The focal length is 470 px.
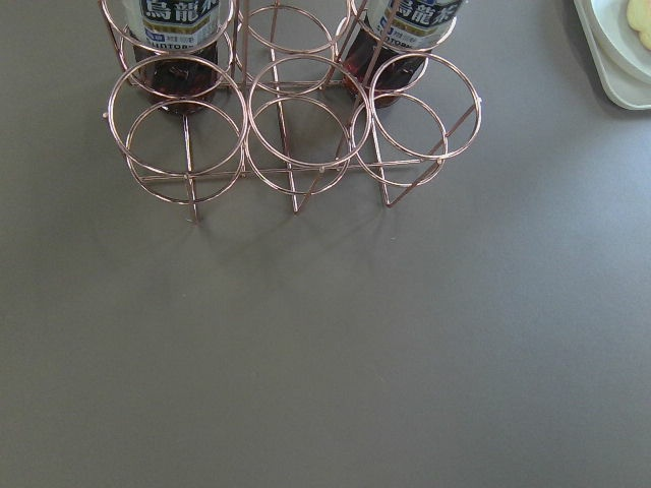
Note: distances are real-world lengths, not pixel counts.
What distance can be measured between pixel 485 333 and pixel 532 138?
21.8 centimetres

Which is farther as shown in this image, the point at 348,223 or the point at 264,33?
the point at 264,33

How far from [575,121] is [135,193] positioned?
0.461 m

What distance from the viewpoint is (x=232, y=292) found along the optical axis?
15.68 inches

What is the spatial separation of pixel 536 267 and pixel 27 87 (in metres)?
0.492

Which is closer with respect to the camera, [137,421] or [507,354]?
[137,421]

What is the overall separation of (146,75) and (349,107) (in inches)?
7.56

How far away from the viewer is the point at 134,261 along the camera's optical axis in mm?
388

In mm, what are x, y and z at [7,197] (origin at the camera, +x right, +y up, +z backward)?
(-256, 39, -379)

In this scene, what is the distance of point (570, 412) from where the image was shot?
1.431 feet

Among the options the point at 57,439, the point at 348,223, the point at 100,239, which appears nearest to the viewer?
the point at 57,439

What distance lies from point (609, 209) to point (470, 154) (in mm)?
165

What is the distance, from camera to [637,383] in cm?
45.8

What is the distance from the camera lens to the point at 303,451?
0.380 m

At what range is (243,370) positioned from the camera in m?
0.385

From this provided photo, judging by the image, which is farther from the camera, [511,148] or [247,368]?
[511,148]

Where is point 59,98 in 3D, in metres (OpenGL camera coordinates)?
(-0.230, 0.128, -0.407)

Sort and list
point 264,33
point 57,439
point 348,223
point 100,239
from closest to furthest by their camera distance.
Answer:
point 57,439 < point 100,239 < point 348,223 < point 264,33

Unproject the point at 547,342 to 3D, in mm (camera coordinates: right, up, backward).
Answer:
(211, -91, -449)

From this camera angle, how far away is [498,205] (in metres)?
0.474

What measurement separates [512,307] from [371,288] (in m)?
0.139

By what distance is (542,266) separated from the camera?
0.467m

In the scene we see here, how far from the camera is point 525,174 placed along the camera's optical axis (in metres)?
0.490
